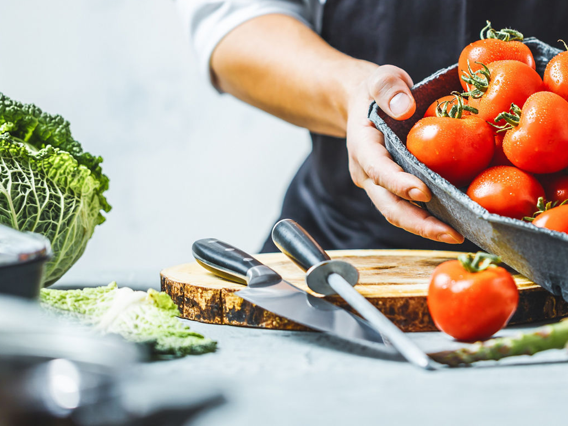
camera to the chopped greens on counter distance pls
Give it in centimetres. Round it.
~86 cm
